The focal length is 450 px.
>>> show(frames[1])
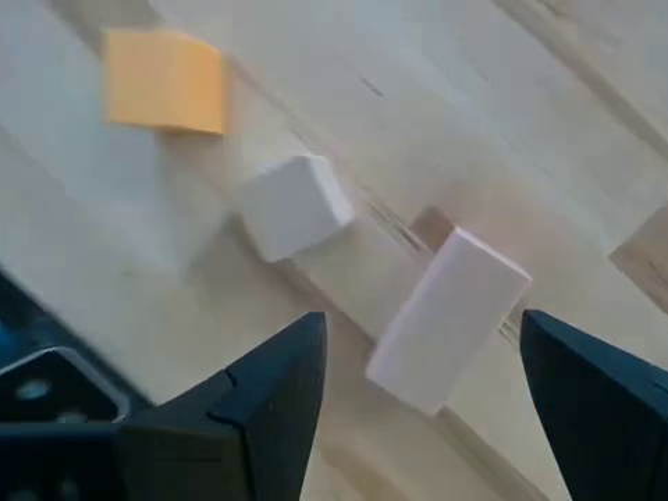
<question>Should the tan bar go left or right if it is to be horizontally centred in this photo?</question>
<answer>left</answer>
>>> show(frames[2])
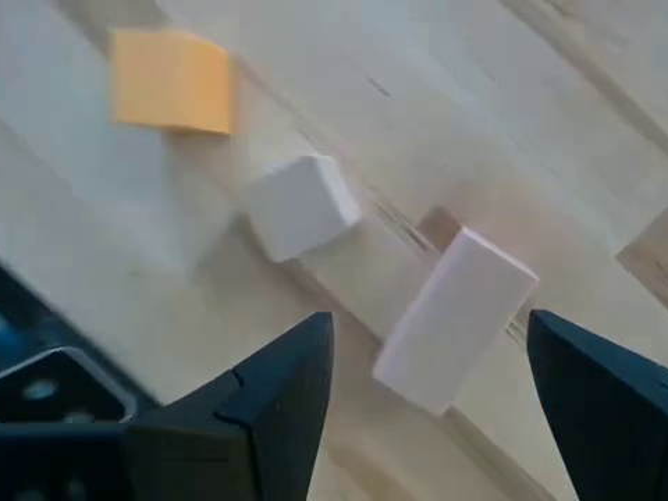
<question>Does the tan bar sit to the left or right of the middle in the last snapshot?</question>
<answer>right</answer>
